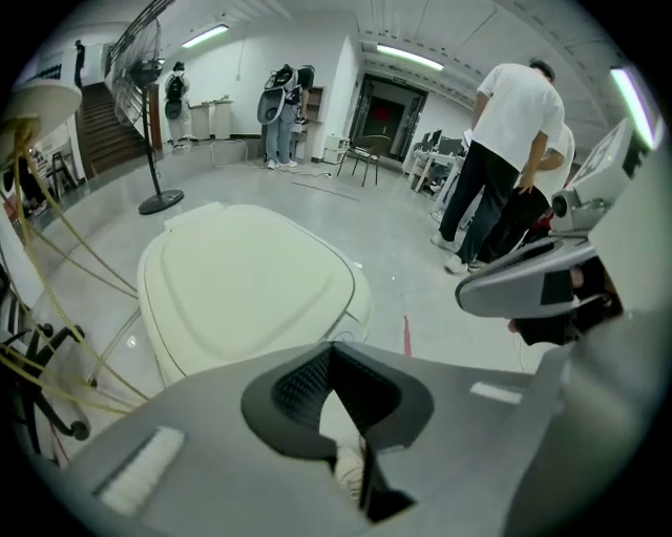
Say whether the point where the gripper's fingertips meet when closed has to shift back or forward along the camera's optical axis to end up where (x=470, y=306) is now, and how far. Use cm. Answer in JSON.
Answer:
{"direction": "back", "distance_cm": 2.9}

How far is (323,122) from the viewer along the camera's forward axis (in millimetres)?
2076

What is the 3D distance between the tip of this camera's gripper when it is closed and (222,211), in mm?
255

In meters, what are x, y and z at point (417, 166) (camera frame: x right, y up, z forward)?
(2.017, 2.349, 3.119)

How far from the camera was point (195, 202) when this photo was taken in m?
0.963

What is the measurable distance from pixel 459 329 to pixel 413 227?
1.000 meters

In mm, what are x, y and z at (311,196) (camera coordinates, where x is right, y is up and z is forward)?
(-189, 619, 1353)

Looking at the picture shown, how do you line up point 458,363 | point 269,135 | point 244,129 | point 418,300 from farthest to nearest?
point 244,129 > point 269,135 > point 418,300 > point 458,363

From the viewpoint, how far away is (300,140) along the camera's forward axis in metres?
2.066

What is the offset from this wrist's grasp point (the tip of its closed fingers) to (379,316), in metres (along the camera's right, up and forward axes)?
(0.183, -0.155, 0.496)

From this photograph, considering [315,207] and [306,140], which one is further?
[306,140]

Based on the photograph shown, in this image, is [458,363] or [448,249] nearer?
[458,363]

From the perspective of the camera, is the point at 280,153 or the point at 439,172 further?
the point at 439,172

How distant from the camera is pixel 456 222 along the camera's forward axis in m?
1.091

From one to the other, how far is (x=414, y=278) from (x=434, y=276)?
0.179 metres

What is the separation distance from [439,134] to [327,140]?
217.3 cm

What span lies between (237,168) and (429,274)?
241.2 cm

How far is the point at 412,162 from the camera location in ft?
12.412

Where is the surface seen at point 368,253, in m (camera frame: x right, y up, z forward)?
(0.207, 0.068, 0.900)

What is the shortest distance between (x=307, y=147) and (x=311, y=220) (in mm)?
2028

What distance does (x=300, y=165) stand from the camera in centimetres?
223.3

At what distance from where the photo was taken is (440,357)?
1.658 feet

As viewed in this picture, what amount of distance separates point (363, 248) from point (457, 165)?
5.474ft

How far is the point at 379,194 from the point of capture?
72.89 inches

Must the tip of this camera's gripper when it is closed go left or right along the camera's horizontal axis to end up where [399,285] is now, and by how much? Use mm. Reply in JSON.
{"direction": "right", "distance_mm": 332}

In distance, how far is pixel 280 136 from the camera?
1658 mm

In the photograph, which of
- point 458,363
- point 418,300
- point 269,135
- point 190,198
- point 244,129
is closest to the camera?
point 458,363
